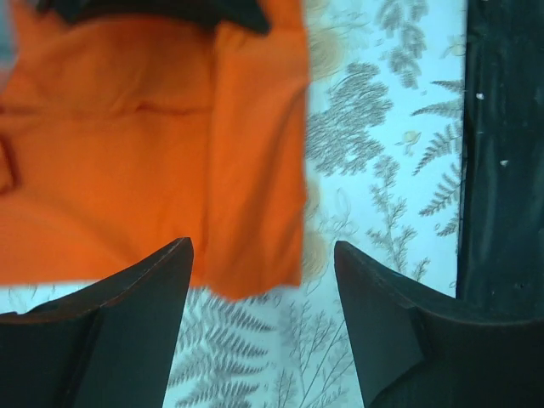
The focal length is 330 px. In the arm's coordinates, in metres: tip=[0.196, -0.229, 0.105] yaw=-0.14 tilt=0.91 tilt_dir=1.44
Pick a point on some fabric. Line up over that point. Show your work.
Fabric: pixel (151, 131)
Going straight down, the gripper lands at: (264, 239)
Gap right in the image ~ -0.079 m
Gap up in the image ~ 0.073 m
Image right, in the arm's axes = (cos(yaw), sin(yaw)) = (cos(-0.14), sin(-0.14)) = (0.990, -0.140)
Image up, in the arm's axes = (-sin(yaw), cos(yaw)) = (0.140, 0.990)
Move = gap right * image right + gap up * image up = -0.079 * (0.990, -0.140) + 0.073 * (0.140, 0.990) = (-0.068, 0.083) m
Target = tip + move = (0.196, -0.229) + (-0.068, 0.083) = (0.128, -0.146) m
Length of the move = sqrt((-0.068)**2 + 0.083**2) = 0.107 m
Lined up before moving (within 0.02 m)? 0.107 >= 0.02, so no
